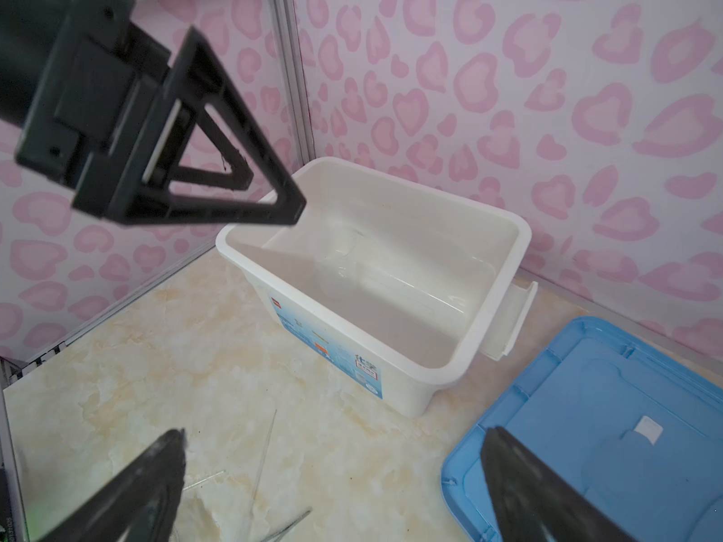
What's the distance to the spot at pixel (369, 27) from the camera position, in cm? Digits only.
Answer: 51.8
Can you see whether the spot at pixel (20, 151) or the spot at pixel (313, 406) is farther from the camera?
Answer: spot at pixel (313, 406)
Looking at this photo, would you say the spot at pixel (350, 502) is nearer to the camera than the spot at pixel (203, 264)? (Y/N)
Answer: Y
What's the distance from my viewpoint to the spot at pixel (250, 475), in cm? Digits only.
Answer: 35.7
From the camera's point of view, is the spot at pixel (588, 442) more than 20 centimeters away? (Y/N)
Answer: Y
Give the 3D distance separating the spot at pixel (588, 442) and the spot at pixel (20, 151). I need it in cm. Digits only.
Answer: 51.4
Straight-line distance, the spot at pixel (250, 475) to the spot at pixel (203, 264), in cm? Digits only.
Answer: 38.4
